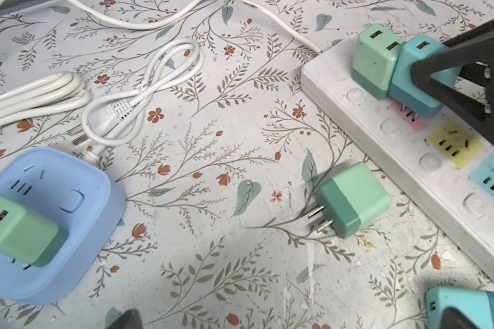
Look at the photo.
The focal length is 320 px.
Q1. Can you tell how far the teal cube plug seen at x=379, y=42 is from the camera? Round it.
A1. Somewhere near 26 centimeters.

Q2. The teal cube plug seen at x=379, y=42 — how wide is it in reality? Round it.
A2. Close to 4 centimeters.

